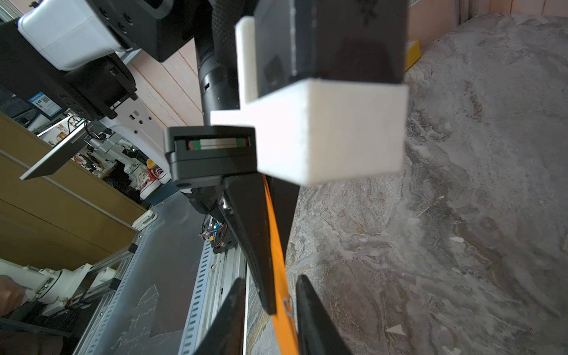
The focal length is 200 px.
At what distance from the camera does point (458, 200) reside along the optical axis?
0.929 ft

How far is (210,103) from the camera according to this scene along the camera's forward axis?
131mm

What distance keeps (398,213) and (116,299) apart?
32.03 inches

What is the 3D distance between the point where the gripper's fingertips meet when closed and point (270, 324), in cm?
28.5

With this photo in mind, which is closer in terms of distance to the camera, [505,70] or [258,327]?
[258,327]

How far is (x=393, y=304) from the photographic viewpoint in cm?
25.2

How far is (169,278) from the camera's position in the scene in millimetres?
541

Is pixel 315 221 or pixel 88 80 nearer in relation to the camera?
pixel 88 80

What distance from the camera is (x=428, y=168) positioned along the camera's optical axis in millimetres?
337

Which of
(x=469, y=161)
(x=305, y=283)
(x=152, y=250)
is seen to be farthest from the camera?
(x=152, y=250)

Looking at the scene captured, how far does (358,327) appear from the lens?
257 millimetres

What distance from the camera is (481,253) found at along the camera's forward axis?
0.777ft

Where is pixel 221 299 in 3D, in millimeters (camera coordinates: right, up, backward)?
(-105, -237, -405)

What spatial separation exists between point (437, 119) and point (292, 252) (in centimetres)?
37.3

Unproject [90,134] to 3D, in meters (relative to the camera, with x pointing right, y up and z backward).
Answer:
(-0.712, 0.148, -0.776)

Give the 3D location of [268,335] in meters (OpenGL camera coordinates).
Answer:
(-0.007, -0.235, -0.312)

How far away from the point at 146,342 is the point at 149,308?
0.082 meters

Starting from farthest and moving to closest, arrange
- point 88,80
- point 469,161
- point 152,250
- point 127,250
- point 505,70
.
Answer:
1. point 127,250
2. point 152,250
3. point 505,70
4. point 469,161
5. point 88,80

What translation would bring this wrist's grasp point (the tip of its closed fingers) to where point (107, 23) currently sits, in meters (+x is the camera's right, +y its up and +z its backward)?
(-0.145, 0.174, -0.078)

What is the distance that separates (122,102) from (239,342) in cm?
36.9

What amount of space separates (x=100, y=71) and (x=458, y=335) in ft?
1.768

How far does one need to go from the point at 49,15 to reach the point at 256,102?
0.950 ft

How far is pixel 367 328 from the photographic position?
251mm

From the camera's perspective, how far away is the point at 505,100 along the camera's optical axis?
33.6 centimetres

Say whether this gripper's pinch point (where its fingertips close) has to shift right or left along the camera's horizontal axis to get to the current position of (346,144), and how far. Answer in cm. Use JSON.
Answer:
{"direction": "right", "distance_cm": 1.6}

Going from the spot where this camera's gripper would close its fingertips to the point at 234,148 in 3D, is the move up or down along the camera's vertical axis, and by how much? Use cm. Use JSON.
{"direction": "up", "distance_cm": 6.3}
